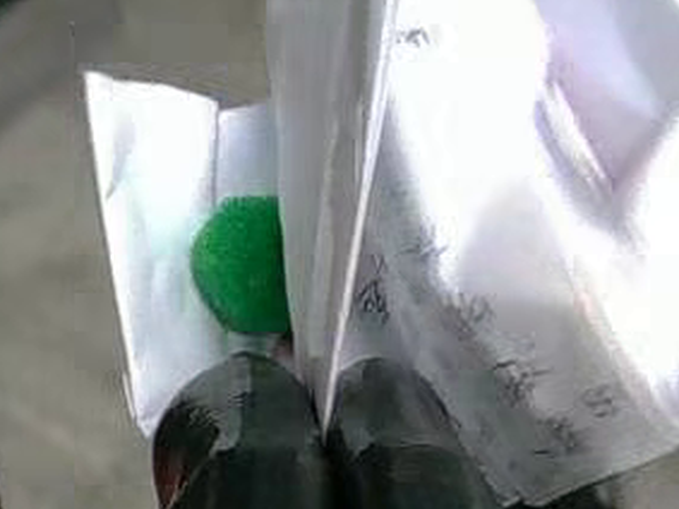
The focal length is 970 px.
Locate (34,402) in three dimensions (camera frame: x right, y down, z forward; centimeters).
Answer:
(-29.8, 14.4, 92.7)

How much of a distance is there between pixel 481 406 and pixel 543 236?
0.020 meters

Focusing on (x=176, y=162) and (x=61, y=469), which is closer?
(x=176, y=162)

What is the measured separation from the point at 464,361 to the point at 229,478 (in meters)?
0.049

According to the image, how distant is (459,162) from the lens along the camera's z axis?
11.1 cm

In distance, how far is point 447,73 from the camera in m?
0.114

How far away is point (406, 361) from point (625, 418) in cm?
2.5

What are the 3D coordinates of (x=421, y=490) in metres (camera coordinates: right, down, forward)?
(0.006, 0.017, 0.070)

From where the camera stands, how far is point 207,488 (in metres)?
0.068

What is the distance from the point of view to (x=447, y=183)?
0.360 feet

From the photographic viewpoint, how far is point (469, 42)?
116 millimetres

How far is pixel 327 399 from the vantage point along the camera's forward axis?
0.096m

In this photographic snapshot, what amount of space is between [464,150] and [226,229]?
1.16 inches

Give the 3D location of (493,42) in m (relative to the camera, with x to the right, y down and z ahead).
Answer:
(0.017, -0.024, 0.117)

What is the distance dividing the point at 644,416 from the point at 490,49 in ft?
0.144

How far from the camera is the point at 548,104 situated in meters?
0.119

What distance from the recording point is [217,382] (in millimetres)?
100

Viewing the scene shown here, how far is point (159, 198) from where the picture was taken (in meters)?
0.123

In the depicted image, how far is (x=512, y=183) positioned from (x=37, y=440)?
866mm
